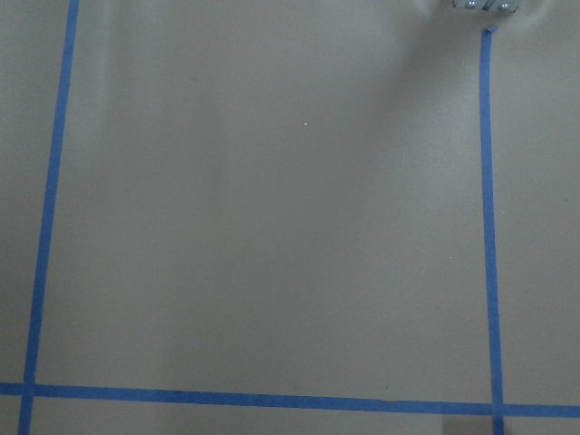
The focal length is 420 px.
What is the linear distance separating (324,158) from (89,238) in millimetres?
225

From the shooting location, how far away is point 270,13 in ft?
1.347

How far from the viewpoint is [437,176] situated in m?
0.392

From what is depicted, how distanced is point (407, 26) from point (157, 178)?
282 millimetres

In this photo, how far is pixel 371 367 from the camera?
14.45 inches

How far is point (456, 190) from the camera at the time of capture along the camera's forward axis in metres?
0.390

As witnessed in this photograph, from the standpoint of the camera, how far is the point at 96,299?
0.369m

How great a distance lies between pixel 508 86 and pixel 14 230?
0.479 metres

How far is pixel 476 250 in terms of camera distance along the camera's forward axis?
38.3 cm

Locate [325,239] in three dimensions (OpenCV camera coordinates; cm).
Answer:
(3.2, 1.8, 38.1)

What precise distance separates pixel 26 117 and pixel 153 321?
8.83 inches

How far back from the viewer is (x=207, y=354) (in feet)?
1.198

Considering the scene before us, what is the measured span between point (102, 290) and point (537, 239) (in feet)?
1.297

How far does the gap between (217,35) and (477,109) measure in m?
0.259

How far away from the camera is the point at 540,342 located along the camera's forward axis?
37.3 cm

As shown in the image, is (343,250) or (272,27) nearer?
(343,250)

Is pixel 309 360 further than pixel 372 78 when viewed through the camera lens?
No

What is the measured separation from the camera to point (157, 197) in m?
0.383

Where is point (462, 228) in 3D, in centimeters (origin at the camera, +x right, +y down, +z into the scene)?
(15.8, 0.9, 38.5)

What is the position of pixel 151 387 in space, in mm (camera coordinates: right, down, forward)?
(-118, 144, 360)
